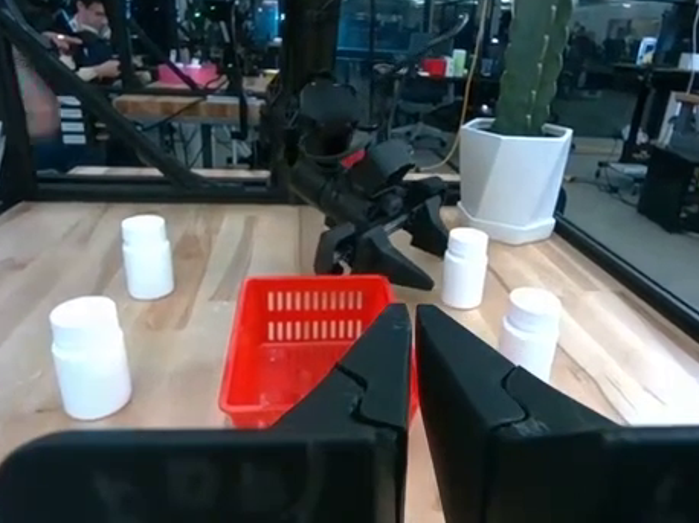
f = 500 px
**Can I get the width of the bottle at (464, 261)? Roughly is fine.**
Something like 0.04 m.

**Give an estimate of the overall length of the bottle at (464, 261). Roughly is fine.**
Around 0.08 m long.

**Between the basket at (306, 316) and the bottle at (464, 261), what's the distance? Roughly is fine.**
Roughly 0.16 m in a straight line.

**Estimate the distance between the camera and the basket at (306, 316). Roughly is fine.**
0.40 m from the camera.

